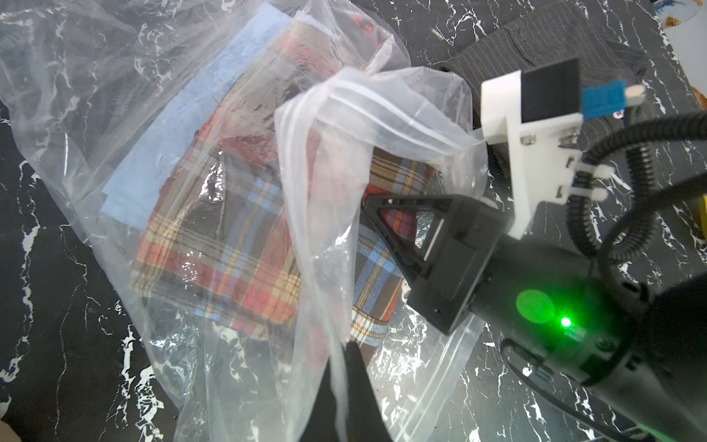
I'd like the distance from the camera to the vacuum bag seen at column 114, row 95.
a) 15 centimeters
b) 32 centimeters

b

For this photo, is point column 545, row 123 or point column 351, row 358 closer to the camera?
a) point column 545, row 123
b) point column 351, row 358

b

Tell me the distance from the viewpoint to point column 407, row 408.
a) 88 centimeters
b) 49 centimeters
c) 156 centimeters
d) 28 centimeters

d

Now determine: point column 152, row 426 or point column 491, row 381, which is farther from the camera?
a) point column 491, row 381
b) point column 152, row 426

a

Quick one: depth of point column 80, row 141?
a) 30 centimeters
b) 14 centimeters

a

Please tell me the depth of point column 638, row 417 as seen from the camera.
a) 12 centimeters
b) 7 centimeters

a

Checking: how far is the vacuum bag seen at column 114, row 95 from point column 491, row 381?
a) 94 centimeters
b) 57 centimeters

b

